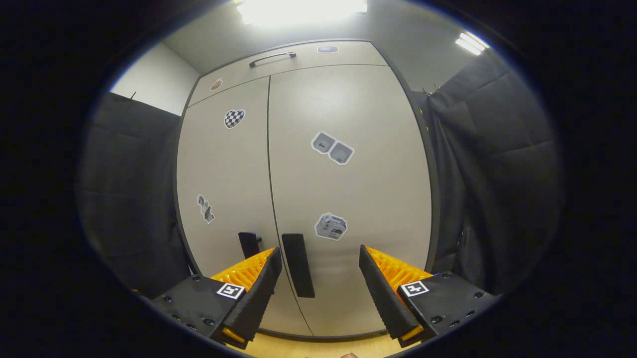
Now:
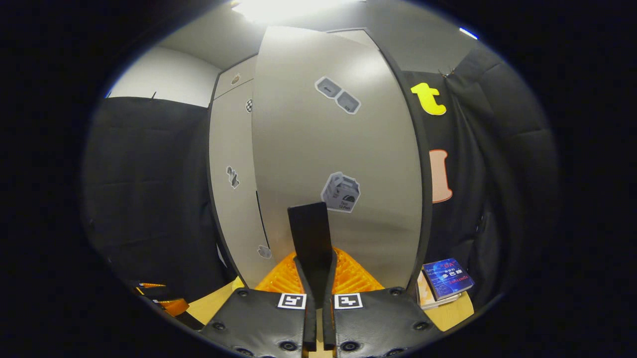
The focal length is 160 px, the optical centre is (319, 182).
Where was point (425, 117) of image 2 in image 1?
hidden
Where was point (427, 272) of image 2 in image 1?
hidden
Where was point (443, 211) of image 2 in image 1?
hidden
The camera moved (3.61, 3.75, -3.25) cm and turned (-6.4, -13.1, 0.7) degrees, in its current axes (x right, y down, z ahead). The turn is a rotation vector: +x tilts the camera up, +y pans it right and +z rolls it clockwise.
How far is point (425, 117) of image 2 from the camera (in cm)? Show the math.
Same point in image 1: hidden, so can't triangulate
Estimated depth: about 65.1 cm
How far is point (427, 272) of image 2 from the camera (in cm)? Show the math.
Same point in image 1: hidden, so can't triangulate
Estimated depth: about 29.5 cm
